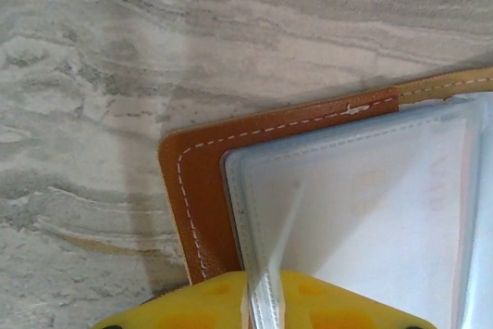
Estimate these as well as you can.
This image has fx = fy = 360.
Query: i need the depth for the wallet
A rough figure will do. Don't use digits.
Result: Nine centimetres
Query: How far does the wallet sit to either side of the jaws? A rough figure will do. Don't use digits.
Result: Right: three centimetres
